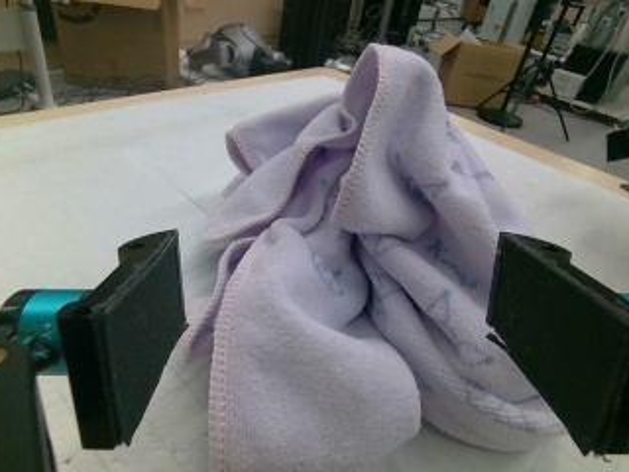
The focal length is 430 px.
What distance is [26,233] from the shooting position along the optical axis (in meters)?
0.23

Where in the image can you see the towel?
(360, 276)

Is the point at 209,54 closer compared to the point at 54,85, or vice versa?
the point at 54,85

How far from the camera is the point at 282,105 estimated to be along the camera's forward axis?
0.46 meters

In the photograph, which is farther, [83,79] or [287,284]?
[83,79]

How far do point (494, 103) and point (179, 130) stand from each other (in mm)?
2661

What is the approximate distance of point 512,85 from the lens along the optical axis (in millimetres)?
2539

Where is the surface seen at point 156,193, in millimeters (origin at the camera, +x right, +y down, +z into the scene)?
(-108, -29, 287)

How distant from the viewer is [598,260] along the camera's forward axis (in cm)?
30.8

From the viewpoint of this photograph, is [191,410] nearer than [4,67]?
Yes

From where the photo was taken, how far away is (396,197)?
0.569ft

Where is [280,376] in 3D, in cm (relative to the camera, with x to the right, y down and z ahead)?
(-1.0, 4.1, 12.3)

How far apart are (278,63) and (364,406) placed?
8.001 feet

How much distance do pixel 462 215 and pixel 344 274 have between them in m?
0.05

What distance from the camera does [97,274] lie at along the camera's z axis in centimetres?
21.7

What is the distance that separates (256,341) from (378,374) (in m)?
0.04

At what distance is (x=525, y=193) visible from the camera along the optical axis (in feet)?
1.24

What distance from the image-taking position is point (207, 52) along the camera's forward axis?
91.74 inches
